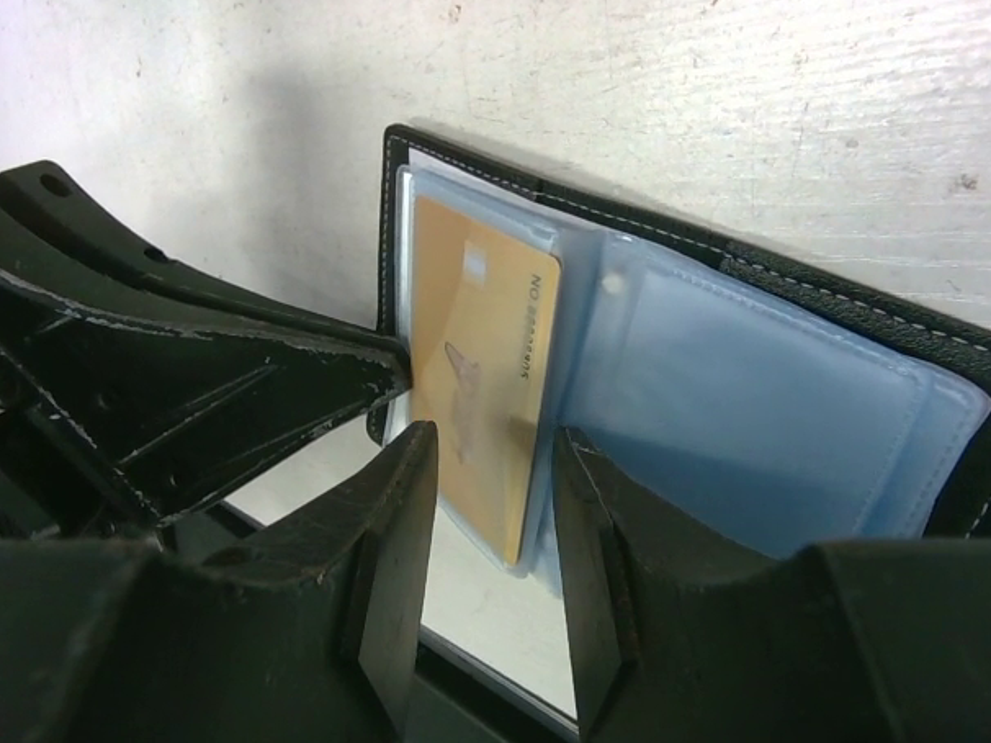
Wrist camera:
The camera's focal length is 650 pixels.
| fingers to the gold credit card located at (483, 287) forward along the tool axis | 3 centimeters |
